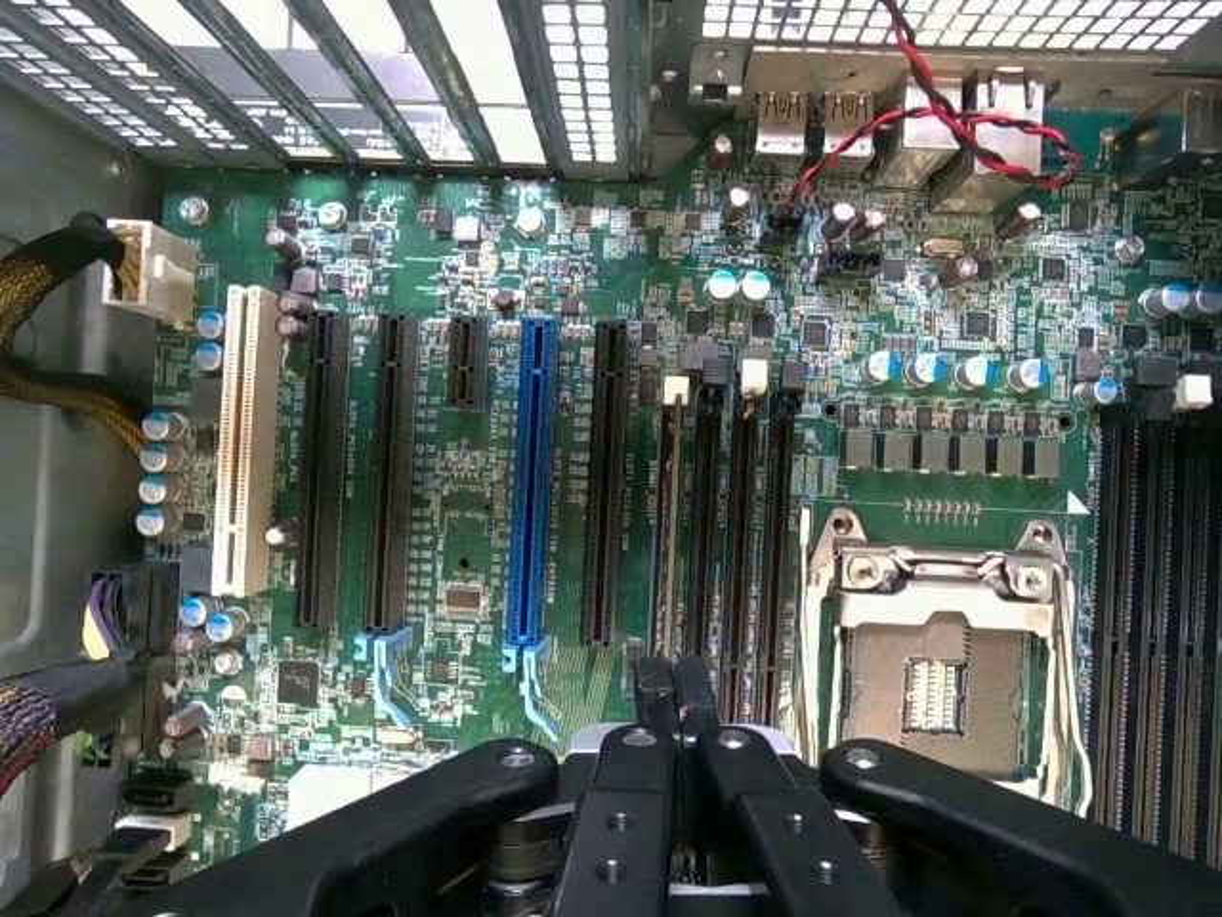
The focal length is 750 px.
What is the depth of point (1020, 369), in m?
0.20
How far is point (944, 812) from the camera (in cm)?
9.1
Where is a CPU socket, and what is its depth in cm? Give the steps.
Pixel: (936, 671)
Edge pixels: (802, 650), (1071, 663)
Size in pixels = √((1071 − 802)² + (663 − 650)²) = 269 px
Real size ≈ 7.6 cm
Depth = focal length × real size / size in pixels = 750 × 7.6 / 269 = 21.2 cm
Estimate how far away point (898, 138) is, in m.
0.19
